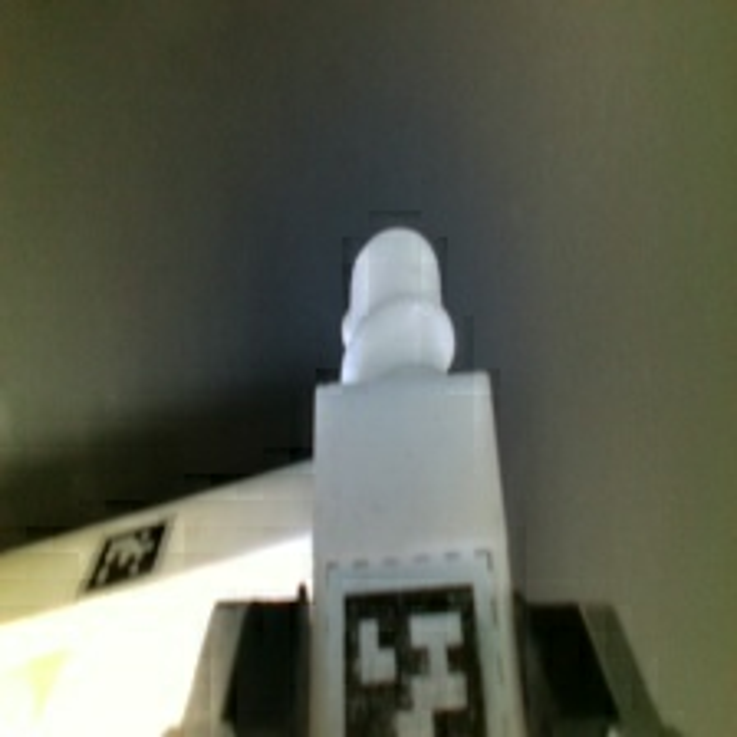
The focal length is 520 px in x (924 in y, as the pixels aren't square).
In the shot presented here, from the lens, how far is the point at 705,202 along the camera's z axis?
0.615 feet

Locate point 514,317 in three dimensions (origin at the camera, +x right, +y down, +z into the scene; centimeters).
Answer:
(5.0, -0.9, 18.4)

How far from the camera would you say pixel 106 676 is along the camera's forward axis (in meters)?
0.182

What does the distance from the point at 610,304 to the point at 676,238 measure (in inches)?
1.06

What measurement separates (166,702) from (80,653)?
30 millimetres

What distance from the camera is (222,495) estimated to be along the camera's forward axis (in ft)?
0.578

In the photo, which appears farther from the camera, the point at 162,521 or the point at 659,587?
the point at 659,587

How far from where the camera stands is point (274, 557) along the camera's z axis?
0.500 feet

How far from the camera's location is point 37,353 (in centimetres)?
16.6

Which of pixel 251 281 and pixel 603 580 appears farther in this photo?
pixel 603 580

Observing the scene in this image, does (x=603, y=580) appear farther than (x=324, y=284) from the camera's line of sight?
Yes

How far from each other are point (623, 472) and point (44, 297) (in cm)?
20.5

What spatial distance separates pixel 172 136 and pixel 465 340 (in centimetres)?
10.4

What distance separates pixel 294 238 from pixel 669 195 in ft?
0.435

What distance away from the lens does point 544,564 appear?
20.0 cm

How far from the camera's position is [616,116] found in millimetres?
179

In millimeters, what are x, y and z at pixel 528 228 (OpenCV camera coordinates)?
(54, -26, 181)

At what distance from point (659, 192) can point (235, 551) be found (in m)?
0.160

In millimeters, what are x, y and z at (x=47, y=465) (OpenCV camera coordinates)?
(-107, 19, 171)

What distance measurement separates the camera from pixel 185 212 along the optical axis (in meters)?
0.167

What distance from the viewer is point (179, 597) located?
150 millimetres
